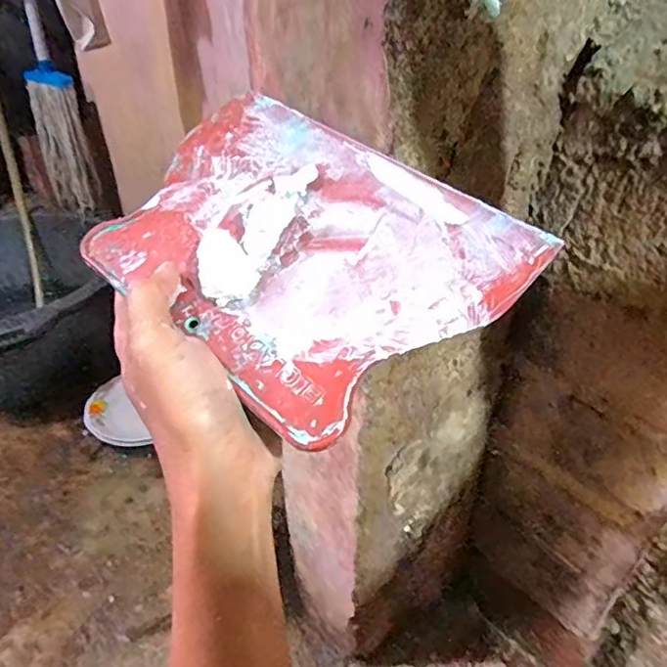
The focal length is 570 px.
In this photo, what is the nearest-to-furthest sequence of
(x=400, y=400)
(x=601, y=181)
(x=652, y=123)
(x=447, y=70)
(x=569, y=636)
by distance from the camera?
(x=447, y=70) < (x=652, y=123) < (x=601, y=181) < (x=400, y=400) < (x=569, y=636)

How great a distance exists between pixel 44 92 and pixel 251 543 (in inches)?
53.79

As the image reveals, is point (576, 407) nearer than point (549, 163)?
No

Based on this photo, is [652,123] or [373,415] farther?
[373,415]

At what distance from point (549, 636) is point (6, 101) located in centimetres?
148.0

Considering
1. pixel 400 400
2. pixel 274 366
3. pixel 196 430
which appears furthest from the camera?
pixel 400 400

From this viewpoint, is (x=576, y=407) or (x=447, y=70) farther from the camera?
(x=576, y=407)

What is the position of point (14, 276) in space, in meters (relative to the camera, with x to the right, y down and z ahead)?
(-0.809, -0.145, 1.439)

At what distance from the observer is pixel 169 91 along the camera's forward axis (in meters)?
1.017

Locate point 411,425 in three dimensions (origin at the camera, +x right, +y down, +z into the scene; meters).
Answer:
(0.068, 0.080, 0.495)

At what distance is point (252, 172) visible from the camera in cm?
30.7

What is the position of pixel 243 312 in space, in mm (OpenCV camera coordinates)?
(-41, -10, 260)

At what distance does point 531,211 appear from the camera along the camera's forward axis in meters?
0.461

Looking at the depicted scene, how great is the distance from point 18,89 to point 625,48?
4.363 feet

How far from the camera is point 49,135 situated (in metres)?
1.335

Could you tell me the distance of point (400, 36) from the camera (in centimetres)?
28.7

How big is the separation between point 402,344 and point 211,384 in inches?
3.15

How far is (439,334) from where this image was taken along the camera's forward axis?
0.238 meters

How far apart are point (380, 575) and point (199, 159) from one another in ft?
1.554

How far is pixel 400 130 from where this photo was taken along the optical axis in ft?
1.035

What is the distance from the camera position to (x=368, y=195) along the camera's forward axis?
285 mm

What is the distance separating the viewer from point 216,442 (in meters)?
0.223

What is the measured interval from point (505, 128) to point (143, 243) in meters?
0.242
